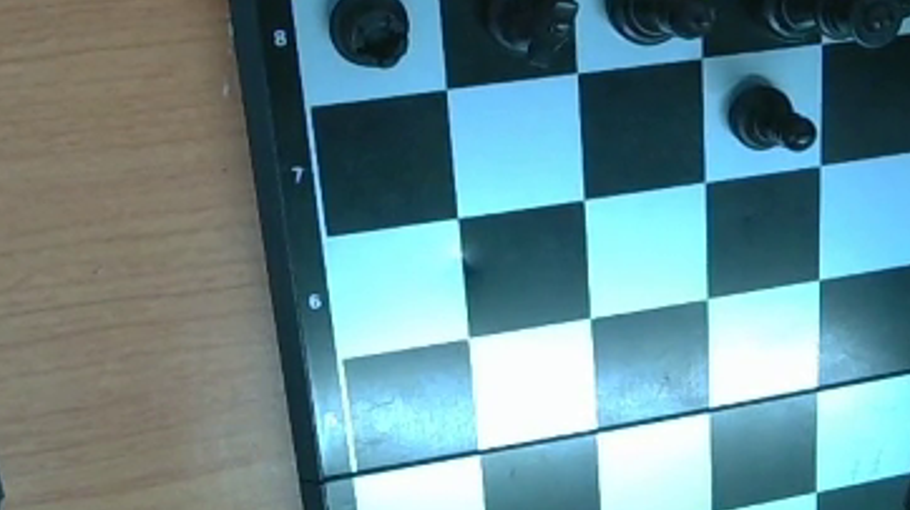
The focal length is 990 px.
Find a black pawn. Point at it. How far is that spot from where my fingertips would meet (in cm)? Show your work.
Where the fingertips would meet: pixel (455, 502), depth ~ 9.5 cm
Black pawn: pixel (762, 116), depth ~ 23.7 cm
Ahead = object depth - fingertip depth = 23.7 - 9.5 = 14.2 cm
Right of the fingertips ~ 7.5 cm
Down from the fingertips ~ -4.2 cm
Straight-line distance = sqrt(ahead**2 + right**2 + down**2) = sqrt(14.2**2 + 7.5**2 + (-4.2)**2) = 16.6 cm
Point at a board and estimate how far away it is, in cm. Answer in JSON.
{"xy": [622, 368], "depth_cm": 25.4}
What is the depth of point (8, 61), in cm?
22.4
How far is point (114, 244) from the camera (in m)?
0.239
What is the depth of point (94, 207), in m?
0.236
